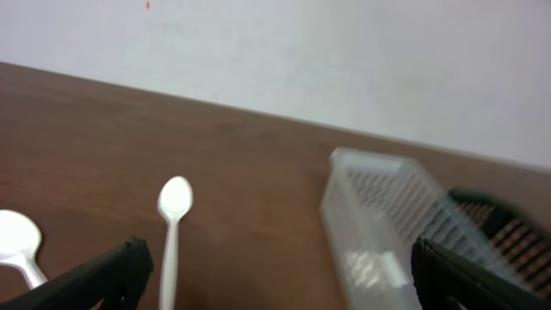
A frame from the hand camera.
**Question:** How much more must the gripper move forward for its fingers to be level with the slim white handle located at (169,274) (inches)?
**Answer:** 4.8

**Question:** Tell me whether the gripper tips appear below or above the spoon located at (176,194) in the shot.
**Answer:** below

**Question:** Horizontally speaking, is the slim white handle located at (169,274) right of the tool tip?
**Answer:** nope

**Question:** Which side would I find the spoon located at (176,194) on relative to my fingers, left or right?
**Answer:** left

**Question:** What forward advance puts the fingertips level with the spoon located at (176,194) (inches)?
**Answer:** 9.0

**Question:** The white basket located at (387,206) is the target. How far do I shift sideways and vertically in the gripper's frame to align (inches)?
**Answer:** right 6.4 and down 6.9

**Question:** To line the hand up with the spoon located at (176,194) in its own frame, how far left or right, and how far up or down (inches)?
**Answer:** left 5.1 and down 5.1

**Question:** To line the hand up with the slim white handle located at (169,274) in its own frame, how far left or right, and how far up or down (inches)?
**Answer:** left 4.2 and down 6.0

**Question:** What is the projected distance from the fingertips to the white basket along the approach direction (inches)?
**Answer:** 10.4

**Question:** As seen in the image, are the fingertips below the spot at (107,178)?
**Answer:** yep

